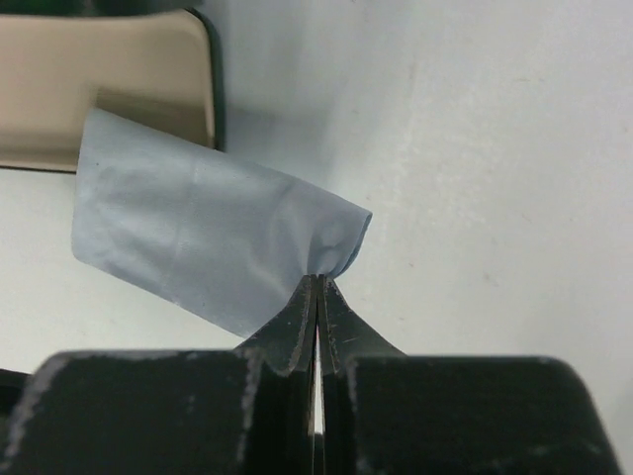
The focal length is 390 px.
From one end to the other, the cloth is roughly 4 inches.
